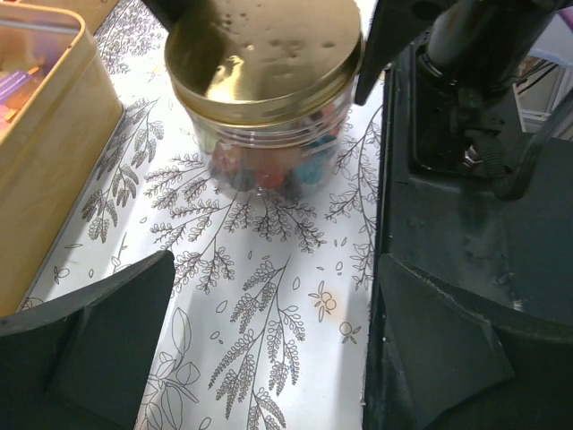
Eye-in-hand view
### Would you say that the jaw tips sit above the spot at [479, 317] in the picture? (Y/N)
Y

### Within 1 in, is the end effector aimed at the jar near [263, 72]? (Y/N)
N

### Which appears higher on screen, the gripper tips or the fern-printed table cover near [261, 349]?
the gripper tips

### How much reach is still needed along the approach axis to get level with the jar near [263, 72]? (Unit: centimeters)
about 4.6 cm

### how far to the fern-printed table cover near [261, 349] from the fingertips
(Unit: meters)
about 0.041 m

